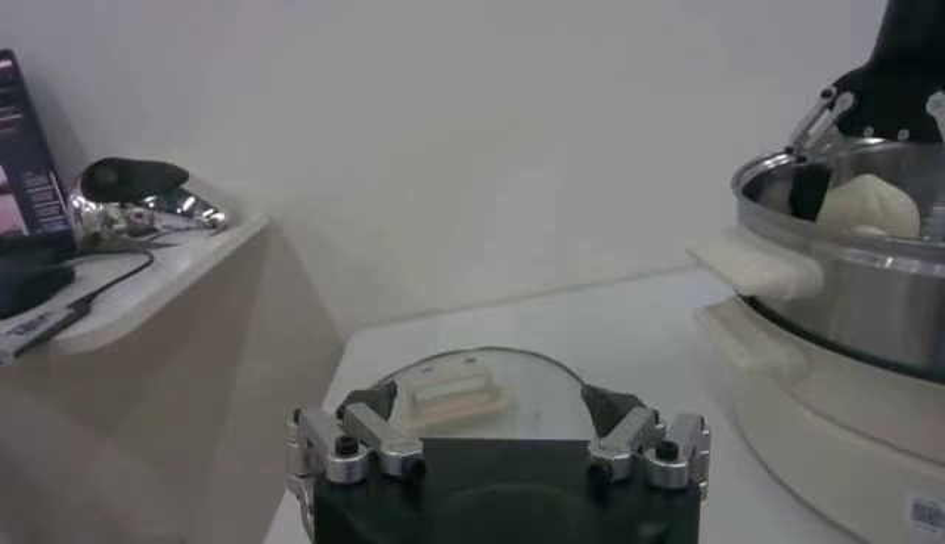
The handle at [765, 271] — how long is it? I need it in cm. Format: JSON
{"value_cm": 7.5}
